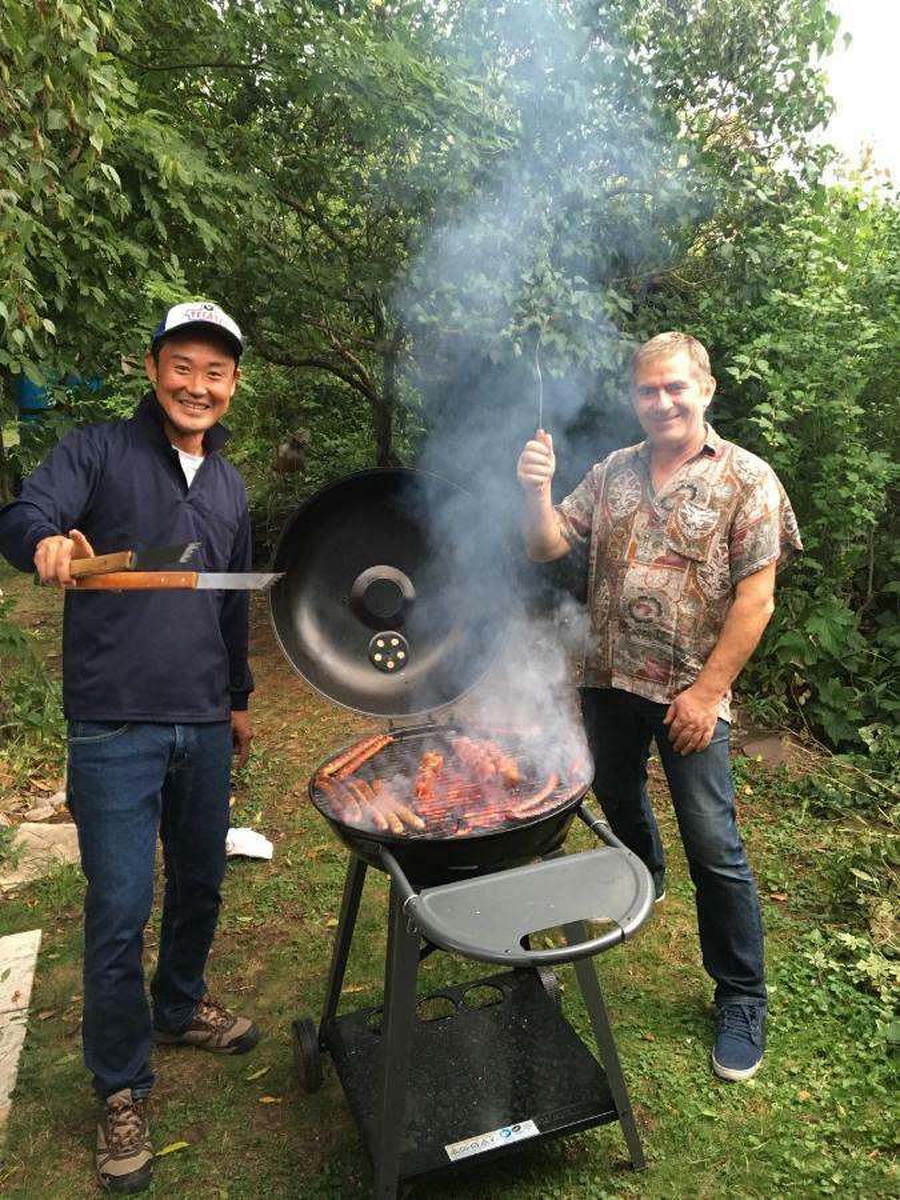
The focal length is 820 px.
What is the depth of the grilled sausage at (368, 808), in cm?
224.4
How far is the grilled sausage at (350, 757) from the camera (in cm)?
252.3
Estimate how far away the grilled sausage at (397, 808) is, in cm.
224.4
